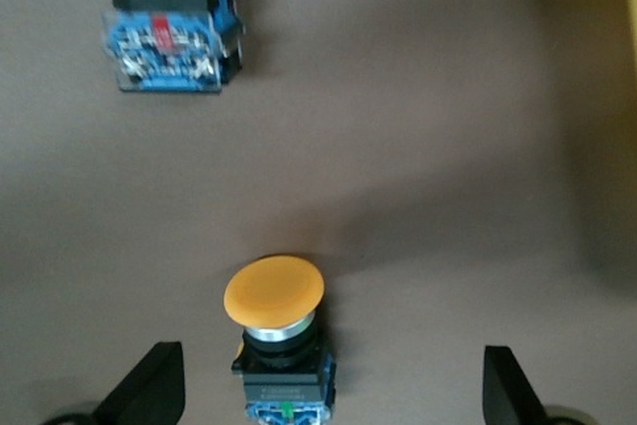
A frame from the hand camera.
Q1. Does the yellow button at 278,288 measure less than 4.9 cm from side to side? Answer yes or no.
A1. yes

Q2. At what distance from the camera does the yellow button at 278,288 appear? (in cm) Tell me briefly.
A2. The distance between the lens and the yellow button at 278,288 is 19.8 cm.

